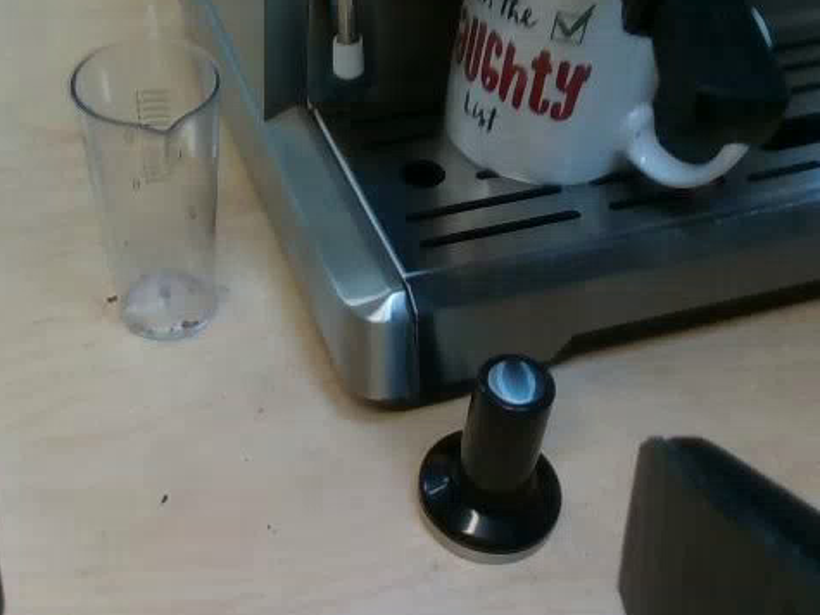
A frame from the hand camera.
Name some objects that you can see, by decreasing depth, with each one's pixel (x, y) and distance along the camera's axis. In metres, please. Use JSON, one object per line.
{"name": "clear plastic measuring cup", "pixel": [149, 109], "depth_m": 0.388}
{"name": "black coffee tamper", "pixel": [487, 489], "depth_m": 0.351}

